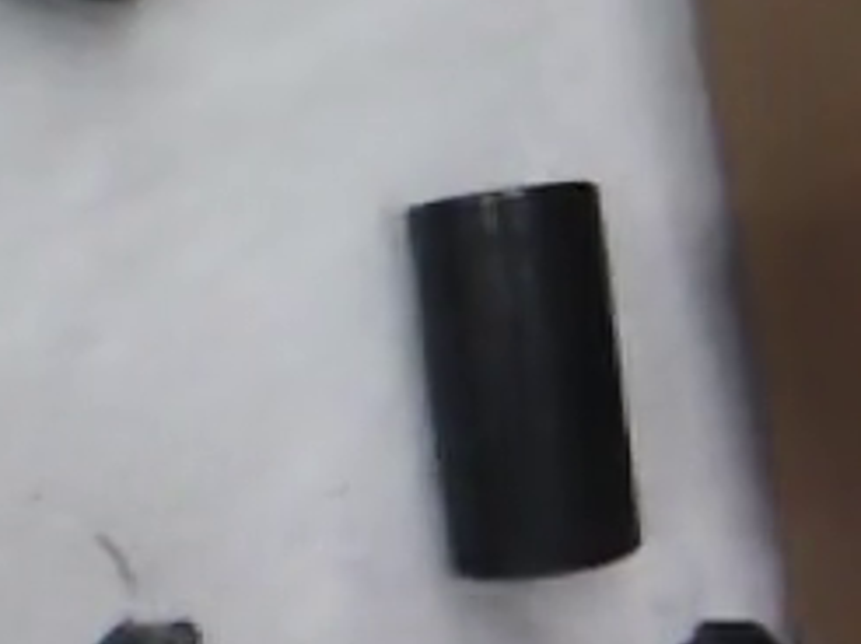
What does the sleeve measure across, in inches? Answer: 0.7
Sanity check: how long is the sleeve really, in inches? Answer: 1.3
What's the 3D distance the cardboard box seen at (845, 232) to the sleeve seen at (526, 379), in inches? Answer: 1.2
Compute the depth of the sleeve in camera coordinates. I need it in inches. Answer: 5.9
